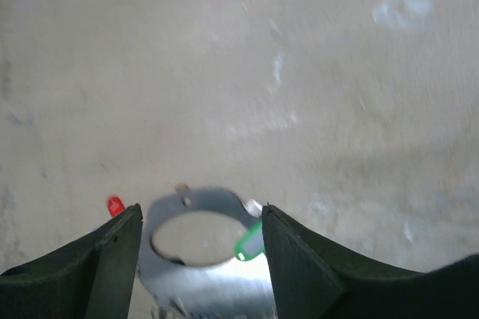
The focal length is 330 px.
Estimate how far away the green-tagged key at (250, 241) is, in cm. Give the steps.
Real span ~ 1.9 cm
Opposite edges: (244, 235), (260, 253)
Span in the image = sqrt((260 - 244)**2 + (253 - 235)**2) = 24 px
Distance from the camera = focal length * real span / span in the image = 330 * 1.9 / 24 = 26.1 cm
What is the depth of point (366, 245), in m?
0.216
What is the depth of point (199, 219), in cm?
29.0
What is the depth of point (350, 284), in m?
0.064
